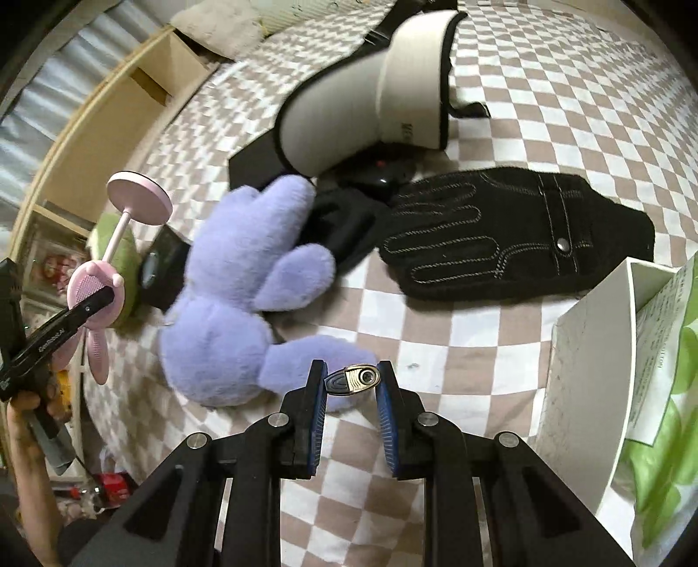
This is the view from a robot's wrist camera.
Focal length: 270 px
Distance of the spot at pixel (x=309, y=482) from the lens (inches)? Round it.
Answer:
Approx. 8 in.
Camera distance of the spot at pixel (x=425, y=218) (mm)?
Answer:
Approx. 200 mm.
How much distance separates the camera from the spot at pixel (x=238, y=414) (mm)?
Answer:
Approx. 241 mm.
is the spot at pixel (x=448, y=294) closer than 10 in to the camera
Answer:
Yep.
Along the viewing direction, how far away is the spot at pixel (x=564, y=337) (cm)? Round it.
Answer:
Approx. 14 cm.
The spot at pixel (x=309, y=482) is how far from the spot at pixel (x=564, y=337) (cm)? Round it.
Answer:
Approx. 24 cm.
